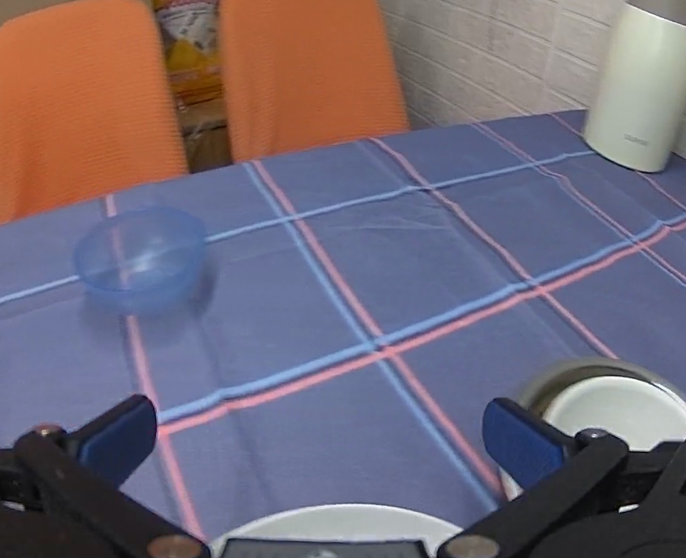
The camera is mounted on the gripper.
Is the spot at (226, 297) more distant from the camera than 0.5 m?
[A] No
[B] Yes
A
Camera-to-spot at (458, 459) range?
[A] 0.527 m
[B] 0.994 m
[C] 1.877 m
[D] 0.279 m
D
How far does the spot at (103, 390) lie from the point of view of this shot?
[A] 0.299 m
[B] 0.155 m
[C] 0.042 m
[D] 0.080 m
A
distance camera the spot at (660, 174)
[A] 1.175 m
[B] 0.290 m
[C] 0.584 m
C
